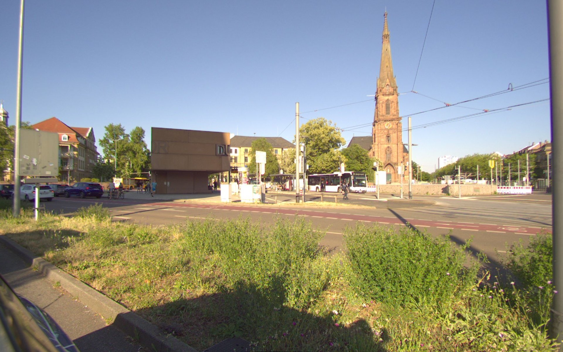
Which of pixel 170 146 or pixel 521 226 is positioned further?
pixel 170 146

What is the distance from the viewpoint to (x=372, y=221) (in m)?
11.7

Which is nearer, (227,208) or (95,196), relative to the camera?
(227,208)

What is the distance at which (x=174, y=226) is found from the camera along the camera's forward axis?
10.3 metres

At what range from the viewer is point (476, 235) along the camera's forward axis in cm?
833

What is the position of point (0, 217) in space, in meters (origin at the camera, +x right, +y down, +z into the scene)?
(-10.82, 1.61, 11.43)

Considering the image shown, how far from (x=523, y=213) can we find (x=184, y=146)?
31017 mm

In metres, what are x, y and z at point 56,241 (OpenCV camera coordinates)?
(-4.93, 1.44, 6.54)

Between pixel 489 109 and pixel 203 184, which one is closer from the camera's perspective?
pixel 489 109

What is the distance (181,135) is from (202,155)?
329 cm

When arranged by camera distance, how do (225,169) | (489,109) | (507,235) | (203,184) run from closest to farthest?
1. (507,235)
2. (489,109)
3. (225,169)
4. (203,184)

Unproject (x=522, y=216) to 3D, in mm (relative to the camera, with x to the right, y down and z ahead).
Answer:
(11461, 1866, 13656)

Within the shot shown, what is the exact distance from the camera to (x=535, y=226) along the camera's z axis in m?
10.2

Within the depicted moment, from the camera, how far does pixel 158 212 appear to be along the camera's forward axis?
15.4m

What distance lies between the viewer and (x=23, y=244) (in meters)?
6.56

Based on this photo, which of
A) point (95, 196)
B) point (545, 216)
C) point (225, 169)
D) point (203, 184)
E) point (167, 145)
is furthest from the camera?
point (203, 184)

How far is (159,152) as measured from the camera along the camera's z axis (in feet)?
110

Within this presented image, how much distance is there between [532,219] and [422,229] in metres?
6.27

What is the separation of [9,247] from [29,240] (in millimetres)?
695

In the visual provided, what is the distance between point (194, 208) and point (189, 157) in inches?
716

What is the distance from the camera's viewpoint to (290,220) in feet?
38.8

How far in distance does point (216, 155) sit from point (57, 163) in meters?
25.0

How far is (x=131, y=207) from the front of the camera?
62.9 ft
